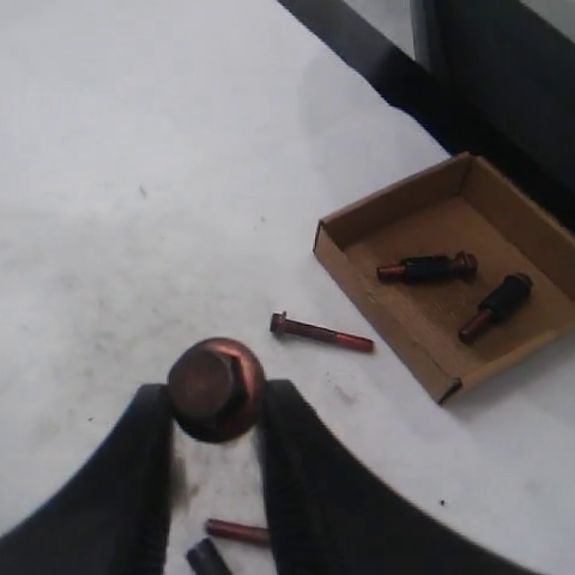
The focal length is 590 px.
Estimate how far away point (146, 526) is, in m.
0.079
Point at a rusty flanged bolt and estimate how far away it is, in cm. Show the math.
Location: (216, 382)
Endpoints: (172, 401), (263, 378)
Span in the image = √((263 − 172)² + (401 − 378)²) = 94 px
Actual span ≈ 1.8 cm
Distance from the camera = focal length × actual span ÷ span in the image = 590 × 1.8 ÷ 94 = 11.3 cm
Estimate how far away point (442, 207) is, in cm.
50.3
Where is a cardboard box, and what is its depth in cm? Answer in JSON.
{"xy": [460, 204], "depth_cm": 50.5}
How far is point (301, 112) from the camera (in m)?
0.568
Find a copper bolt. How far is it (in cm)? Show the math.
Location: (282, 326)
Endpoints: (270, 322), (372, 340)
Span in the image = √((372 − 270)² + (340 − 322)²) = 104 px
Actual span ≈ 7.4 cm
Distance from the camera = focal length × actual span ÷ span in the image = 590 × 7.4 ÷ 104 = 42.0 cm
